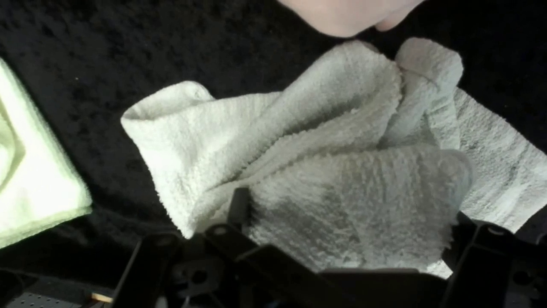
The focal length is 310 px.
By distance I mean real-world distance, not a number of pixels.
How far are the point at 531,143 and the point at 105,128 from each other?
0.821 ft

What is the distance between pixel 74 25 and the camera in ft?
0.576

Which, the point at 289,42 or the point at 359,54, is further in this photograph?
the point at 289,42

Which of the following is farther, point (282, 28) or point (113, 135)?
point (113, 135)

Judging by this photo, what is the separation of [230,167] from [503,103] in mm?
152

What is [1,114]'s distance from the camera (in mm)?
184

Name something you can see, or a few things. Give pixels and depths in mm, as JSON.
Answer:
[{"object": "white cloth", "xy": [324, 170], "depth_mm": 127}]

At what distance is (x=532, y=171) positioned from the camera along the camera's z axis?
0.172m

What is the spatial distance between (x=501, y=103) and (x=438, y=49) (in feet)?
0.222

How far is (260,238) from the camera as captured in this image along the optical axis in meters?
0.144

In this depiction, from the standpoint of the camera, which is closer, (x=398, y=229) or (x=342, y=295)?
(x=342, y=295)

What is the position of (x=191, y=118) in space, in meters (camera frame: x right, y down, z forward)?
(-0.045, -0.020, 0.170)

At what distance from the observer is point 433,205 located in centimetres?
12.4

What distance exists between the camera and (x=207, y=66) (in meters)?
0.177

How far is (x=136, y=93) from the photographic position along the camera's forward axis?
187mm

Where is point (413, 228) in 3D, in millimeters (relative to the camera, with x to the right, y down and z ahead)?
(56, 29, 126)

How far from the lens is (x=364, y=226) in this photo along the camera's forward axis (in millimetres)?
127

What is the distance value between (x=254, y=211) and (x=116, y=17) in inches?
5.12
